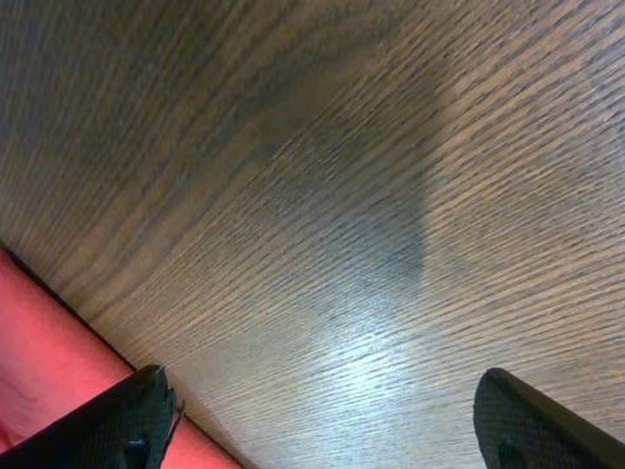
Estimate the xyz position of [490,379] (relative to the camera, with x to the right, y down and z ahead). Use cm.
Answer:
(3.7, 3.1, 8.8)

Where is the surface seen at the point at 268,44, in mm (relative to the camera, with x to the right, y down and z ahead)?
(-10, -45, 99)

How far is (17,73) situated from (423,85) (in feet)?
0.42

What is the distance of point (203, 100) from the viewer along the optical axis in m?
0.12

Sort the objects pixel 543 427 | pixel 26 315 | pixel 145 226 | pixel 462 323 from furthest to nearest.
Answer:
pixel 26 315 > pixel 145 226 > pixel 462 323 > pixel 543 427

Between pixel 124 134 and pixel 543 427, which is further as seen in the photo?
pixel 124 134

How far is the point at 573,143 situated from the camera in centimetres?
8.7

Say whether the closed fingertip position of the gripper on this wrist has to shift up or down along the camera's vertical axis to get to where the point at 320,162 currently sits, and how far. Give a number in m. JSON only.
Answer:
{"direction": "up", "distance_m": 0.054}

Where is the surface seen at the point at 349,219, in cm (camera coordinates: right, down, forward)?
(1.1, -0.4, 11.9)

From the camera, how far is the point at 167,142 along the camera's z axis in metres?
0.13

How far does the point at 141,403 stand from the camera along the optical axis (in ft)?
0.26

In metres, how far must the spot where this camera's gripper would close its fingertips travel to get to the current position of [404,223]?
0.05

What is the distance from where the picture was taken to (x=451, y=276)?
0.385 ft

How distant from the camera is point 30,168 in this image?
0.16 m

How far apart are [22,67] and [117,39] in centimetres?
4.2

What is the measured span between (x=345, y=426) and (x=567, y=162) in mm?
142

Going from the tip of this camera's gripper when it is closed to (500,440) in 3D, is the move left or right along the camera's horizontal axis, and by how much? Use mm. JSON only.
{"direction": "right", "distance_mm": 35}

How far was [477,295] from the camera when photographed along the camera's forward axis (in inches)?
4.62

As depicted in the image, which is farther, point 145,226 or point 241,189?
point 145,226

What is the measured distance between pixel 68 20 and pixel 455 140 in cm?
10.8

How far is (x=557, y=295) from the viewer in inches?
4.25

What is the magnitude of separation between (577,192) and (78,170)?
0.15 m

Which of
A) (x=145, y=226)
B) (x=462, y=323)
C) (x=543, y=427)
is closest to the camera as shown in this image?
(x=543, y=427)

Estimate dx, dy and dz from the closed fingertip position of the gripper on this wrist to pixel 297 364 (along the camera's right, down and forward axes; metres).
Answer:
(-0.008, 0.017, 0.074)

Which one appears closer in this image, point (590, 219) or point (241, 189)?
point (590, 219)

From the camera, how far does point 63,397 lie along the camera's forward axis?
216 millimetres

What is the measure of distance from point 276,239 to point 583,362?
0.10 metres
